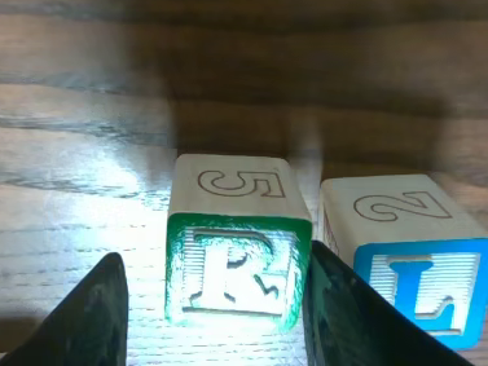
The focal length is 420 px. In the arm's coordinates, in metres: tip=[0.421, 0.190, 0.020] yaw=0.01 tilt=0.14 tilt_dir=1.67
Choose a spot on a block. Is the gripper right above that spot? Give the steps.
Block: at (396, 229)
Spot straight below the gripper: (203, 285)
Gap right in the image: about 0.041 m
Gap up in the image: about 0.015 m
Image right, in the arm's axes = (cos(yaw), sin(yaw)) = (cos(0.01), sin(0.01)) = (1.000, 0.010)
Image up, in the arm's axes = (-sin(yaw), cos(yaw)) = (-0.010, 1.000)
Move = gap right * image right + gap up * image up = 0.041 * (1.000, 0.010) + 0.015 * (-0.010, 1.000) = (0.041, 0.015) m
New position = tip + move = (0.421, 0.190) + (0.041, 0.015) = (0.462, 0.205) m
Length of the move = sqrt(0.041^2 + 0.015^2) = 0.044 m
Lined up (within 0.02 m)? 0.044 >= 0.02, so no
